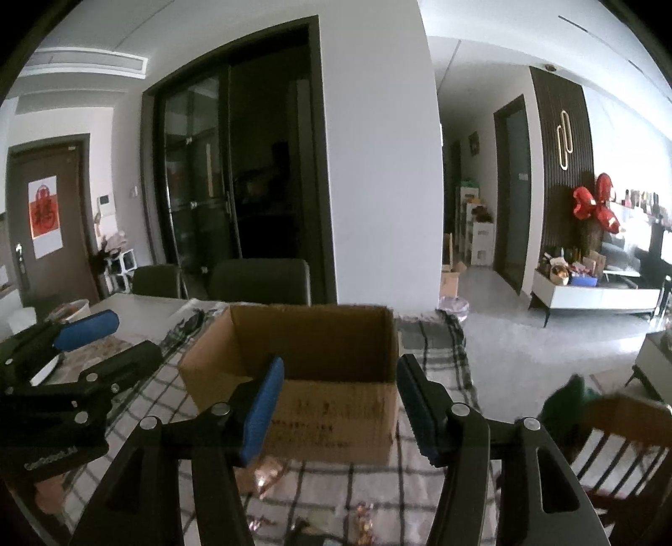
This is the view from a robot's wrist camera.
Order the spot at pixel (211, 84) and the shiny packet @ (265, 473) by distance to the camera: which is closest?
Options: the spot at pixel (211, 84) | the shiny packet @ (265, 473)
the shiny packet @ (265, 473)
Figure out whether the spot at pixel (517, 368) or the spot at pixel (134, 234) is nearer the camera.
Options: the spot at pixel (517, 368) | the spot at pixel (134, 234)
the spot at pixel (517, 368)
I want to know how far the spot at pixel (192, 253) is from the camera.
Options: 17 ft | 10 ft | 6 ft
6 ft
Is the spot at pixel (397, 258) less than 2 ft away from where the picture was taken?
Options: No | Yes
No
The spot at pixel (137, 284) — depth?
Options: 3 ft | 7 ft | 12 ft | 5 ft
3 ft
